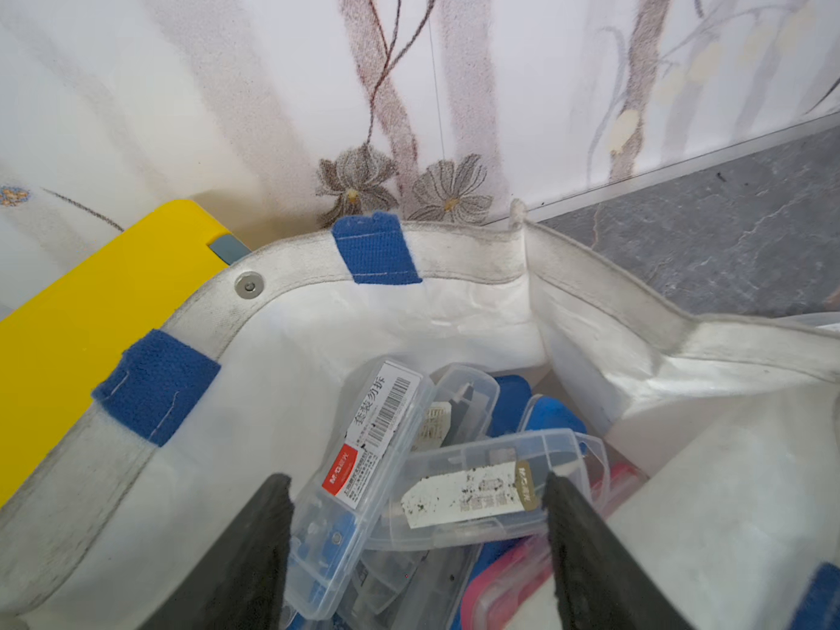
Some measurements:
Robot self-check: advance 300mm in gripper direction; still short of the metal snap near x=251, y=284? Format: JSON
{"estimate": false}

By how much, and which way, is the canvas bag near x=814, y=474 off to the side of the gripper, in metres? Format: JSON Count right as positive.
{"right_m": 0.135}

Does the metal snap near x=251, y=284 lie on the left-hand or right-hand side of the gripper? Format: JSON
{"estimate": "left"}

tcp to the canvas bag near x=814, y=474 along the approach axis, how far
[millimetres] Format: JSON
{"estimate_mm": 30}

